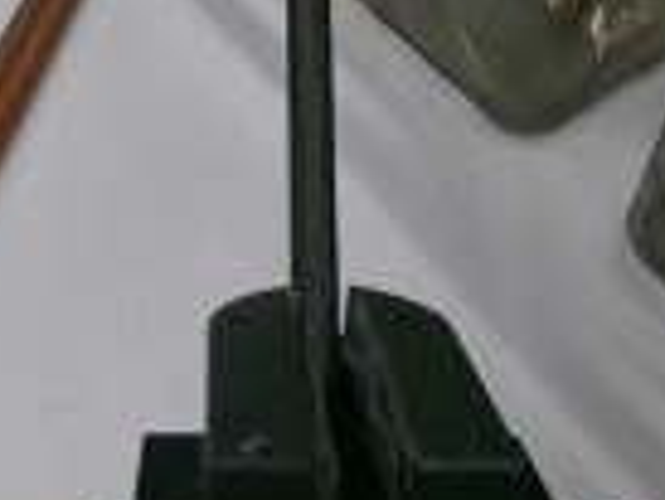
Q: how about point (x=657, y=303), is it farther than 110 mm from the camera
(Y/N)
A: Y
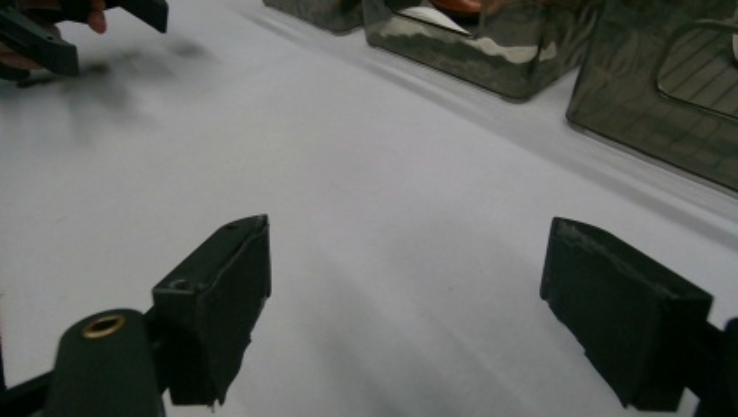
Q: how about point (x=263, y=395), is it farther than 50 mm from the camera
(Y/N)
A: Y
